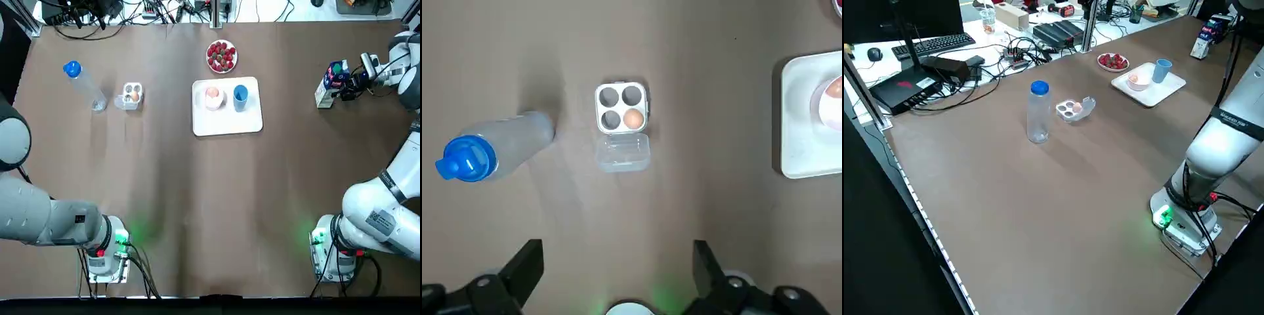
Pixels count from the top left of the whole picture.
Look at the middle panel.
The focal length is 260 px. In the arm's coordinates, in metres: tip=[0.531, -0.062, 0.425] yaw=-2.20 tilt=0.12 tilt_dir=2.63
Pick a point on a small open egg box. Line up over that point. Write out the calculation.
Small open egg box: pixel (622, 111)
Spot straight below the gripper: (629, 140)
Error right in the picture ≈ -0.014 m
Error up in the picture ≈ 0.058 m
Picture right, in the arm's axes = (cos(yaw), sin(yaw)) = (cos(-2.20), sin(-2.20)) = (-0.589, -0.808)
Picture up, in the arm's axes = (-sin(yaw), cos(yaw)) = (0.808, -0.589)
Move = error right × picture right + error up × picture up = -0.014 × (-0.589, -0.808) + 0.058 × (0.808, -0.589) = (0.055, -0.023) m
New position = tip + move = (0.531, -0.062) + (0.055, -0.023) = (0.586, -0.085) m
Distance to move = √(0.055² + (-0.023)²) = 0.060 m
Lined up before moving (within 0.02 m)? 0.060 ≥ 0.02, so no
